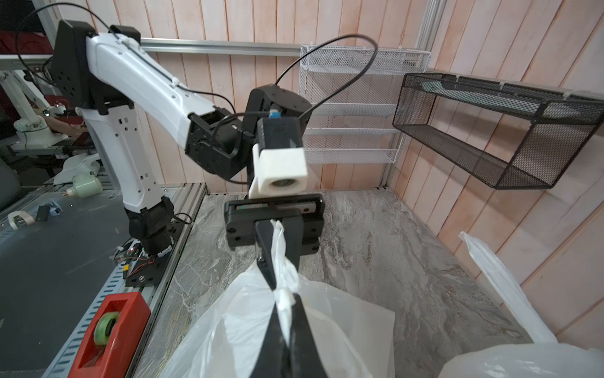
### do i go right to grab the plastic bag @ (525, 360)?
Yes.

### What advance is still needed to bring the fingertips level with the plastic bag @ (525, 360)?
Approximately 2.5 inches.

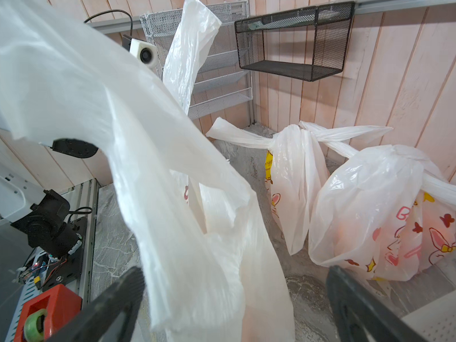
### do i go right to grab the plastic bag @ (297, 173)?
Yes.

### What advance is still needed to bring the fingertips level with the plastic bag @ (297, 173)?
Approximately 9.8 inches.

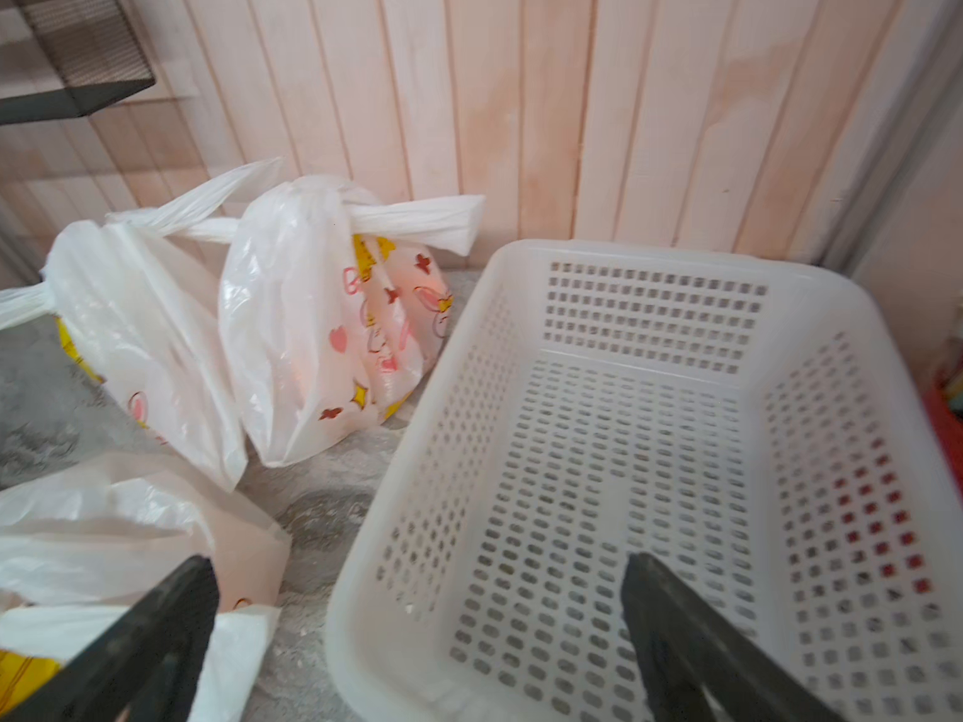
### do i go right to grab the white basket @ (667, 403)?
Yes.

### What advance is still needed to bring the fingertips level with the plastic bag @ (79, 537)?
Approximately 4.3 inches.

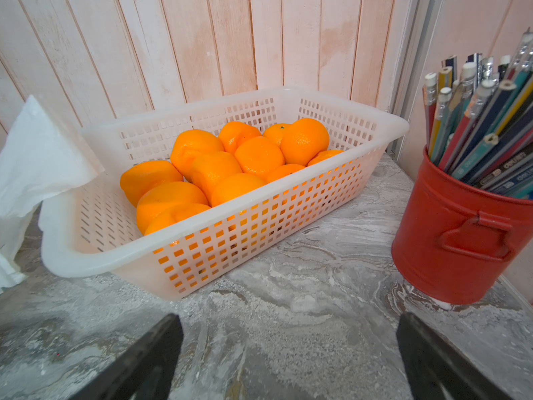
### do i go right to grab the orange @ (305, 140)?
Yes.

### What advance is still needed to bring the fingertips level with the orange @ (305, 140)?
Approximately 10.1 inches.

